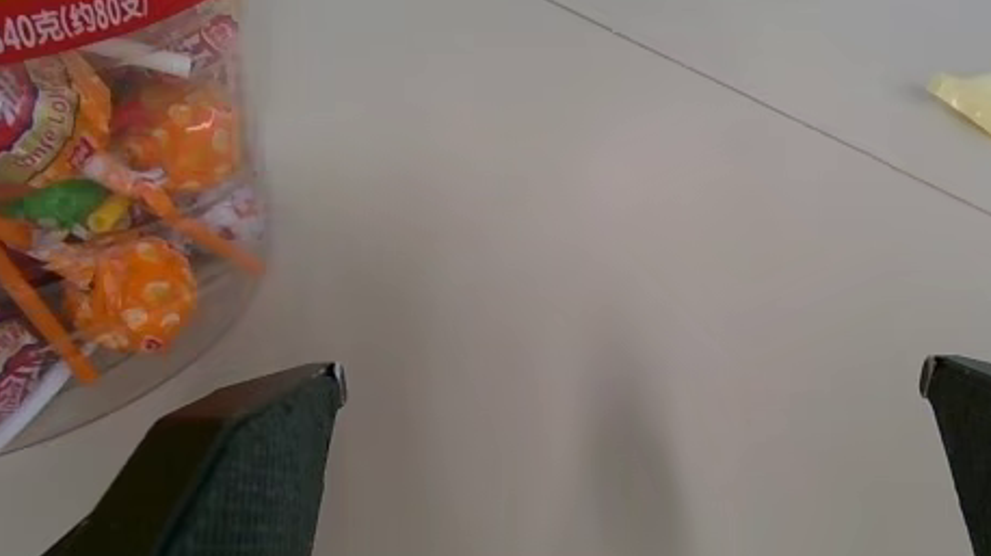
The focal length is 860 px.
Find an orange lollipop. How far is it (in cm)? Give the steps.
Position in the image: (139, 301)
Endpoints: (94, 341), (178, 251)
Span in pixels = sqrt((178 - 94)**2 + (341 - 251)**2) = 123 px
True span ~ 2.4 cm
Depth = focal length * true span / span in pixels = 860 * 2.4 / 123 = 16.8 cm
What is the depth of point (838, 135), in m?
0.301
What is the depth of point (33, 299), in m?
0.158
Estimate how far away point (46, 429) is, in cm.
17.2
